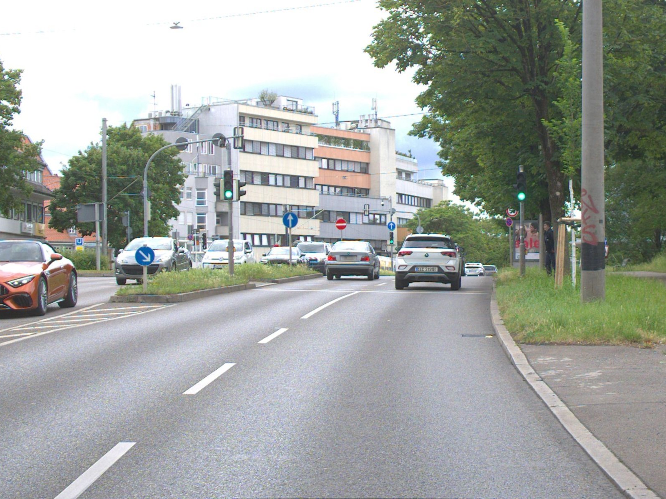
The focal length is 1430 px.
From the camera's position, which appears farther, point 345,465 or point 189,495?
point 345,465

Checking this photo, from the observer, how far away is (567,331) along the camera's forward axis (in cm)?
1867

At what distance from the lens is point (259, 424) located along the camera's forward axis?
438 inches

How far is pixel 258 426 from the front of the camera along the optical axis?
1112 cm

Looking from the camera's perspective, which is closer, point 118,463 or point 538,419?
point 118,463

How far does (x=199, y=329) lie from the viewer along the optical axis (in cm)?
2145

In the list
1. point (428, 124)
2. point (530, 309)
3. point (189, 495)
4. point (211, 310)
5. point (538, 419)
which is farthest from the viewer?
point (428, 124)

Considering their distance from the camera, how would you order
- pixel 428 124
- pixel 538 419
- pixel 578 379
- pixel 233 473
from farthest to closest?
pixel 428 124 > pixel 578 379 > pixel 538 419 > pixel 233 473

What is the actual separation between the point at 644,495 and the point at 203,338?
12.0 meters

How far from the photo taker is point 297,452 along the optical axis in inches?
384

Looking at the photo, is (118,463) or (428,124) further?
(428,124)

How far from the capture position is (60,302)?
2557 cm

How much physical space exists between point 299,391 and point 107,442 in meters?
3.71

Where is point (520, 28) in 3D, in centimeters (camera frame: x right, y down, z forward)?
(449, -527, 3421)

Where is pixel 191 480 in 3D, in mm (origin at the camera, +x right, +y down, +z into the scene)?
(-855, 1390, 8647)

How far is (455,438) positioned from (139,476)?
2.83m

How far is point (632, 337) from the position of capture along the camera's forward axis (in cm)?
1848

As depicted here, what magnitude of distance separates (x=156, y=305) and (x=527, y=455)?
1851cm

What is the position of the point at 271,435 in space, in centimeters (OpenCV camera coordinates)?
(-45, 137, 1059)

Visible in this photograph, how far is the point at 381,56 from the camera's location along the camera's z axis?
32.6m

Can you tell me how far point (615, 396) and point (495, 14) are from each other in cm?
2072

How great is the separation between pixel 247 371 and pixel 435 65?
1879 centimetres

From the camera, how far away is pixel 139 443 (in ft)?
32.9
